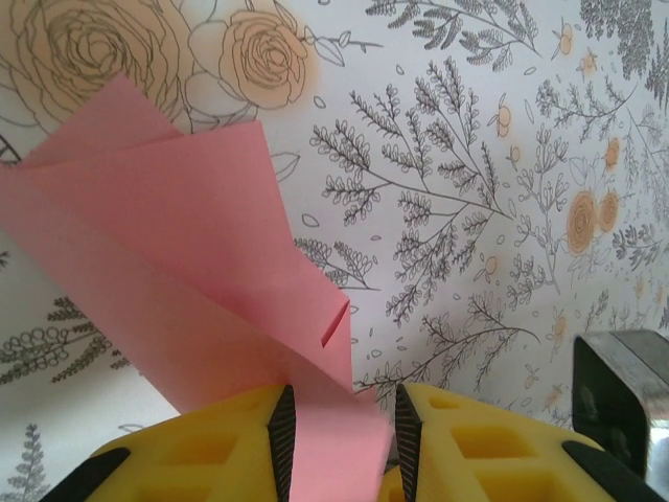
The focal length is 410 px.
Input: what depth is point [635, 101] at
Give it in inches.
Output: Seen from the camera, point [635, 101] lies at a depth of 10.8 in.
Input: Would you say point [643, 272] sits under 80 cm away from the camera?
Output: Yes.
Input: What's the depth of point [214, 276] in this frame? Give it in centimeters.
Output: The distance from the camera to point [214, 276] is 11.1 cm.
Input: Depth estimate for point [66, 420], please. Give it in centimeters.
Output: From the lens, point [66, 420] is about 9.7 cm away.
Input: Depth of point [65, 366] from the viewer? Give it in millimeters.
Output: The depth of point [65, 366] is 95 mm.
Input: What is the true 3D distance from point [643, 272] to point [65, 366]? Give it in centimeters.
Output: The distance separating point [643, 272] and point [65, 366] is roughly 39.9 cm.
